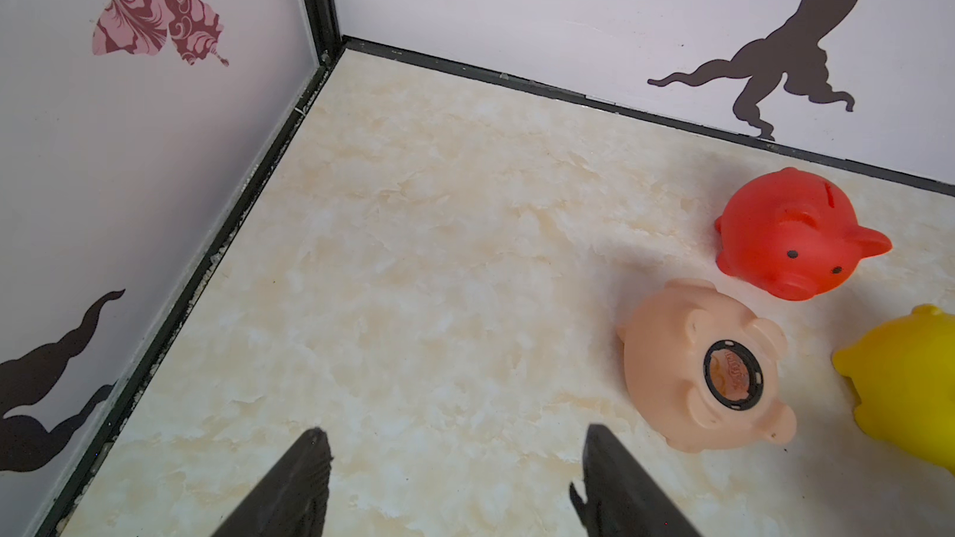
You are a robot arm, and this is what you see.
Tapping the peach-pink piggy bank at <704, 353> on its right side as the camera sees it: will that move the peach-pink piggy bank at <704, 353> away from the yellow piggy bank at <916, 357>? yes
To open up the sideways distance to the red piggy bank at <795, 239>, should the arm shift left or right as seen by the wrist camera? left
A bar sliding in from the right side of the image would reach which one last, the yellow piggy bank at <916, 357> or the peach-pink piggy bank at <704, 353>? the peach-pink piggy bank
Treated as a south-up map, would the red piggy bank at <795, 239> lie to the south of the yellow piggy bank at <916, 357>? yes
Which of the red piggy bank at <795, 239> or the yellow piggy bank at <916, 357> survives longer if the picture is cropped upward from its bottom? the red piggy bank
